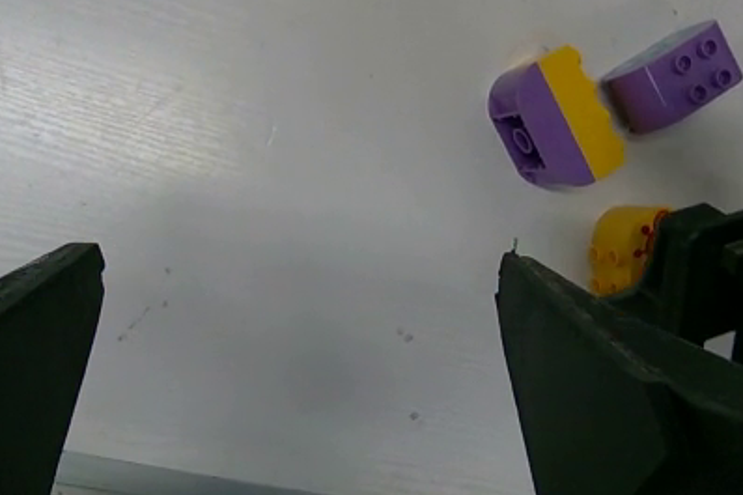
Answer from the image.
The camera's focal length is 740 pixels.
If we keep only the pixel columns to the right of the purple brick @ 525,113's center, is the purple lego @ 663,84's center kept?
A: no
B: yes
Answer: B
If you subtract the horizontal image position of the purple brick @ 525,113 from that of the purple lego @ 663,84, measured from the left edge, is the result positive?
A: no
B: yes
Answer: B
